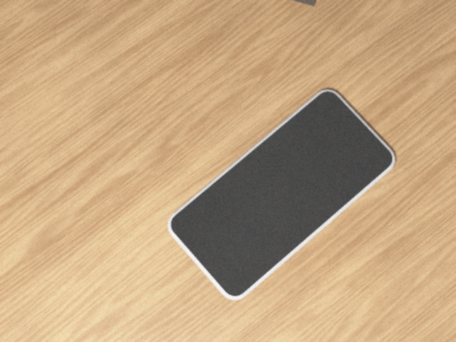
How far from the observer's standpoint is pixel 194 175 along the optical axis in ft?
2.467

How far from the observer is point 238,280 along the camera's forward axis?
72.4cm

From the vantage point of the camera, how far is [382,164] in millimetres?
747

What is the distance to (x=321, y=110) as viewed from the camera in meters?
0.757

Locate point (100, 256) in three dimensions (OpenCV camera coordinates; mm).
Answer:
(-89, 60, 736)

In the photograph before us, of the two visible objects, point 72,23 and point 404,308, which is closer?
point 404,308

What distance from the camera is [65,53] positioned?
77.6 centimetres

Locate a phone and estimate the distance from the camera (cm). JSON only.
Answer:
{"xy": [281, 194], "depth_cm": 74.1}

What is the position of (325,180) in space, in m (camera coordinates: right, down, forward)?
(0.069, 0.007, 0.743)

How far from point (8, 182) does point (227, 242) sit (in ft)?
0.533

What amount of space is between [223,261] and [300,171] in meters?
0.085

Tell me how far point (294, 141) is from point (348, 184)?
0.161 feet

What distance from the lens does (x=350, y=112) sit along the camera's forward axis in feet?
2.484

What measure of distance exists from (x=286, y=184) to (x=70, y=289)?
0.168 meters

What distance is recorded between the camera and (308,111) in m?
0.757

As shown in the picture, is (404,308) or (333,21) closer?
(404,308)

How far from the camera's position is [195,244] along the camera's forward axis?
730 millimetres
